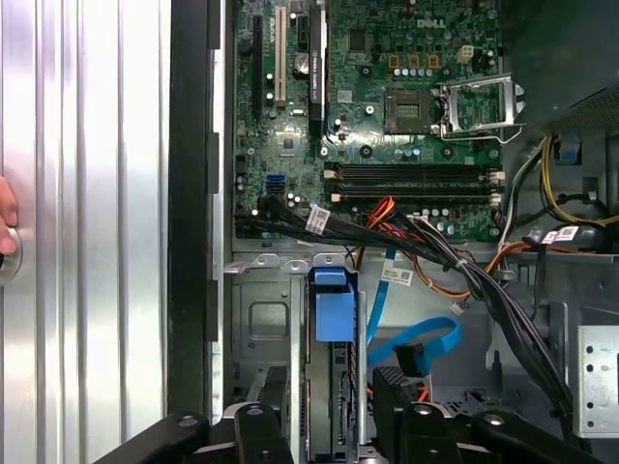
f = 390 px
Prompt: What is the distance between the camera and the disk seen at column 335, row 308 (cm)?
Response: 20.9 centimeters

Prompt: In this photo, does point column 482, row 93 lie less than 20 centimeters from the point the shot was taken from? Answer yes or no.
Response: no

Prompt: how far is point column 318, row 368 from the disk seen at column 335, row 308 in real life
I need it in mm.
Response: 36 millimeters

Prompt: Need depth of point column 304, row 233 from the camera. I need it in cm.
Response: 28.8 centimeters

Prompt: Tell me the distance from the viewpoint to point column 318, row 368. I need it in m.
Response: 0.213 meters

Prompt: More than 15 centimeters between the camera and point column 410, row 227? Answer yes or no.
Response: yes

